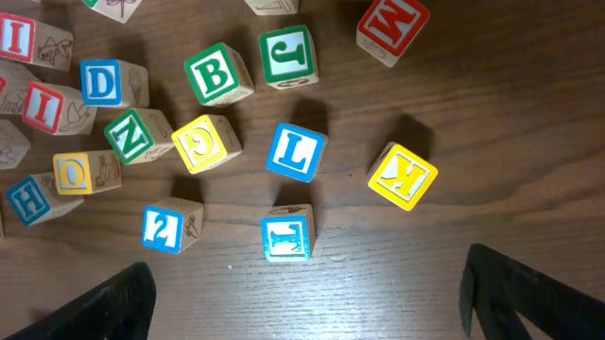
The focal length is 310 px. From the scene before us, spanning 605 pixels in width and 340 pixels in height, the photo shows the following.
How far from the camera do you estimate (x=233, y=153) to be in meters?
0.21

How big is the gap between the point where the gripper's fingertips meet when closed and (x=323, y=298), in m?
0.15

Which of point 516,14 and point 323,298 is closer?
point 516,14

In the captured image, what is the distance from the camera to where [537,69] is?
0.19 metres

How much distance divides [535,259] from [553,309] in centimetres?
17.6

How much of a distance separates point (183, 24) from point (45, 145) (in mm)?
158

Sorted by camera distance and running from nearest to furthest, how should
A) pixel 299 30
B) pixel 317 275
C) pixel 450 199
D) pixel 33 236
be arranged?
1. pixel 299 30
2. pixel 450 199
3. pixel 317 275
4. pixel 33 236

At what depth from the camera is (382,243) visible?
0.712ft

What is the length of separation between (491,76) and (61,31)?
0.999ft

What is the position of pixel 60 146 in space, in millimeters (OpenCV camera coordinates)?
(-198, -18, 251)

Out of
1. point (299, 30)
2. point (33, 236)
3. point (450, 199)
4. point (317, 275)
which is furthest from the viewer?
point (33, 236)

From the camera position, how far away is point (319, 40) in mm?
207

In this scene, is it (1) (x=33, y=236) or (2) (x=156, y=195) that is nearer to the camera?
(2) (x=156, y=195)

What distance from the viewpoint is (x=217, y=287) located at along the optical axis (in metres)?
0.24

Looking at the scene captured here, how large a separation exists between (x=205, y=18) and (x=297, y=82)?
0.09m

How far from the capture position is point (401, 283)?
0.715ft

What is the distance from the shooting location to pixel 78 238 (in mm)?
260

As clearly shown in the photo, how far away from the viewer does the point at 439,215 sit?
20.8cm

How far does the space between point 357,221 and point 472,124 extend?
9.9 centimetres

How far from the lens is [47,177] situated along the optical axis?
23.4 centimetres

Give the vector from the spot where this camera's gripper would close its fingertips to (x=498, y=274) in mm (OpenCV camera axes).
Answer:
(52, -7, -16)

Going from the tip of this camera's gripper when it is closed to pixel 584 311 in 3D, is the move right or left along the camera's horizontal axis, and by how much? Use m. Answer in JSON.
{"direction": "right", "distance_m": 0.054}

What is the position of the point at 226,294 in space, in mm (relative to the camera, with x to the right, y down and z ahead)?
(-58, 100, 242)

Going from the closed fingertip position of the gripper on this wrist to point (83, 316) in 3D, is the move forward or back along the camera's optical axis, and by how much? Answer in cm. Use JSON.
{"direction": "back", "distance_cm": 2.8}

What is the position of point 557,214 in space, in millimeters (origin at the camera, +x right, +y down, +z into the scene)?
(166, 30, 196)

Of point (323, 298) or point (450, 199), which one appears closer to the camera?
point (450, 199)

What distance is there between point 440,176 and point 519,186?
50mm
